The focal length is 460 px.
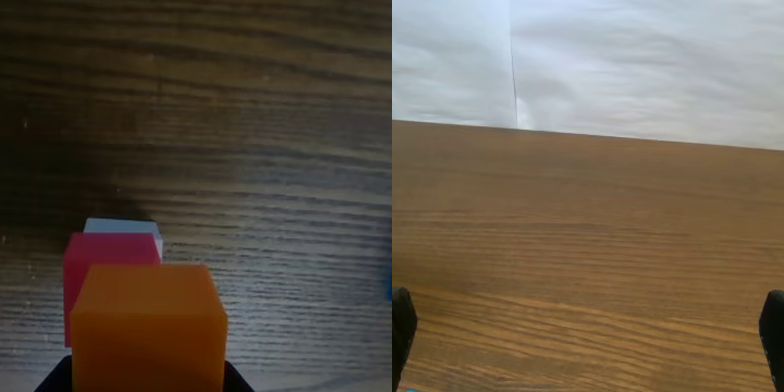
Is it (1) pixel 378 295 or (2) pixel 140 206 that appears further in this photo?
(1) pixel 378 295

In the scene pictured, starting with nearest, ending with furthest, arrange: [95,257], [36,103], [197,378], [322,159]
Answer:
[197,378] → [95,257] → [36,103] → [322,159]

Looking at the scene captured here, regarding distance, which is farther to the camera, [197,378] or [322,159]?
[322,159]

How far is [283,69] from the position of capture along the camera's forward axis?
0.557ft

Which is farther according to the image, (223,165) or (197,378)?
(223,165)

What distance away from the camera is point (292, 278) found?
183mm

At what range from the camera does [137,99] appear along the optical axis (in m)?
0.16

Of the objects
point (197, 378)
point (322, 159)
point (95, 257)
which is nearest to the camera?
point (197, 378)

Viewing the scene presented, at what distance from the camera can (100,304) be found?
82 millimetres

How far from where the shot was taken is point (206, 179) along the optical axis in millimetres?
171

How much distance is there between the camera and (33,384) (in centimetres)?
17.1

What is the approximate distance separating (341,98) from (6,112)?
12.0 centimetres

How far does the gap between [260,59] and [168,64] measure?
1.28 inches

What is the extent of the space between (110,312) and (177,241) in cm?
9.4

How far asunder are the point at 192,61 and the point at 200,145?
30 millimetres

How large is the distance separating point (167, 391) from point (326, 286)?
119mm

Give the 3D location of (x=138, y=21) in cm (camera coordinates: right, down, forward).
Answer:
(-2.0, -6.0, 15.8)

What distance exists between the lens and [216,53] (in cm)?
16.4

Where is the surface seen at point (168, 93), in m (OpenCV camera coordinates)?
(-0.010, -0.036, 0.164)

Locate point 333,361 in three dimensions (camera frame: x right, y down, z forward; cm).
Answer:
(5.6, 6.8, 19.2)

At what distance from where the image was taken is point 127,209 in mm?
167

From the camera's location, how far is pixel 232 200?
0.17 metres

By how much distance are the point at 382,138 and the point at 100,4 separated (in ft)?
0.37
